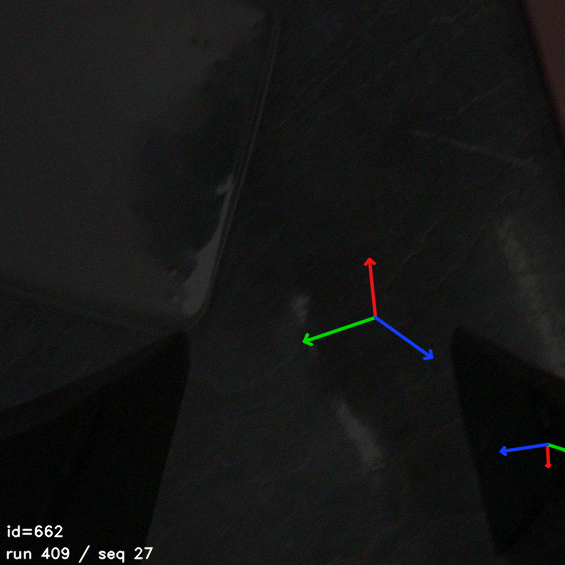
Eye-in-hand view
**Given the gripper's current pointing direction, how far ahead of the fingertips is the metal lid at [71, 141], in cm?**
Around 13.3 centimeters.

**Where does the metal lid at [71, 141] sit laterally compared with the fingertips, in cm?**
13.3 centimeters left.

